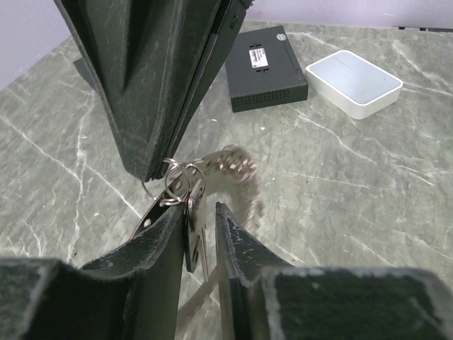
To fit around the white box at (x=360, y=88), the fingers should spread 10.9 cm.
